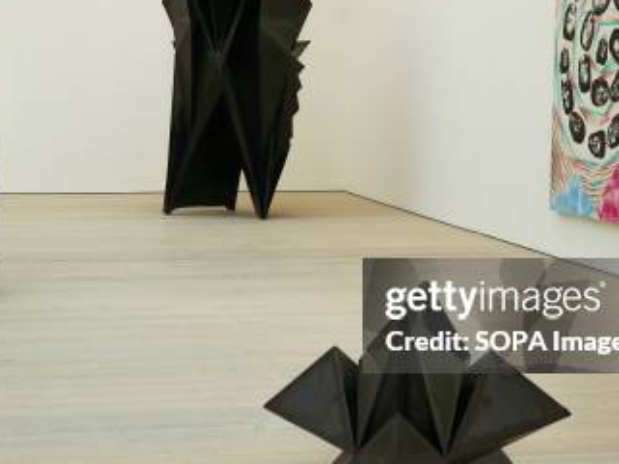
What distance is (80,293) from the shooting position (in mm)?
6676

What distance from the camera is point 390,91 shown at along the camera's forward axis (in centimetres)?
1126

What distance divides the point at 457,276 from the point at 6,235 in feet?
11.2

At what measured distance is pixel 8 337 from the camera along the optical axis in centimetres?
555

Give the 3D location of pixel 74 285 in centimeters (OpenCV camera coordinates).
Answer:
(-126, 29, 691)

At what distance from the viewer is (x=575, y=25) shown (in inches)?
306

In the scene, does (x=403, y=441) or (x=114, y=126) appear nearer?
(x=403, y=441)

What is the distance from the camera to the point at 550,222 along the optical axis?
27.1ft

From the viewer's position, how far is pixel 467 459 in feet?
10.9

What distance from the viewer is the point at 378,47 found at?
11.5 meters

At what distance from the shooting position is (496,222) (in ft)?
29.6

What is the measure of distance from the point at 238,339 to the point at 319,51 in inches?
291

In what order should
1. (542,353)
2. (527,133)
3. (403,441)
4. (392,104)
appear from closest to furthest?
(403,441) < (542,353) < (527,133) < (392,104)

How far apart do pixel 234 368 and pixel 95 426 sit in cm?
98

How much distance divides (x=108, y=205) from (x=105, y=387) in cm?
658

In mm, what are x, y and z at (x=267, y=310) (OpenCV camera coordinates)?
(-208, 387, 6336)

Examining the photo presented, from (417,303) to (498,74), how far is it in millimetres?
5795

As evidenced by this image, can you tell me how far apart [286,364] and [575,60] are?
3.46 meters

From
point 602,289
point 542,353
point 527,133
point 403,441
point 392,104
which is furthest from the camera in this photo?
point 392,104

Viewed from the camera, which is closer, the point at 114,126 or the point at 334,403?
the point at 334,403

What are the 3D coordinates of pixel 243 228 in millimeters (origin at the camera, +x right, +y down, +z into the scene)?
(-490, -29, 9642)

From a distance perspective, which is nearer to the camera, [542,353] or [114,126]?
[542,353]

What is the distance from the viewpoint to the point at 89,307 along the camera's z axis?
6.31 metres
